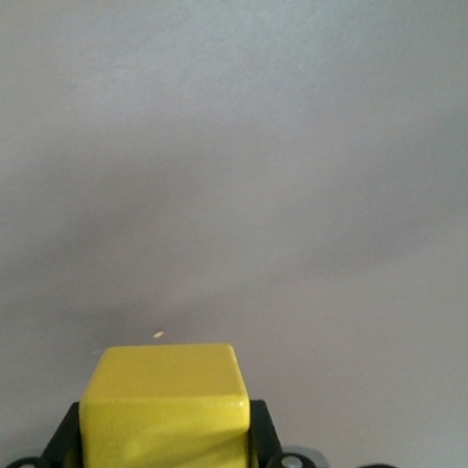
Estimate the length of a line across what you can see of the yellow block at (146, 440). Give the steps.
Actual span ≈ 4.8 cm
Endpoints: (83, 440), (247, 440)
Apparent span = 247 - 83 = 164 px
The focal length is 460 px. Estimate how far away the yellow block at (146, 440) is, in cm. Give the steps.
Depth = focal length · actual span / apparent span = 460 · 4.8 / 164 = 13.5 cm
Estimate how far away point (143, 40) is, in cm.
25.7
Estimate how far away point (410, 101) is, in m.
0.274
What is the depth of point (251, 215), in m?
0.291
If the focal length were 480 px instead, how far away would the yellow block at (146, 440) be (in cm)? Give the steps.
Depth = focal length · actual span / apparent span = 480 · 4.8 / 164 = 14.0 cm
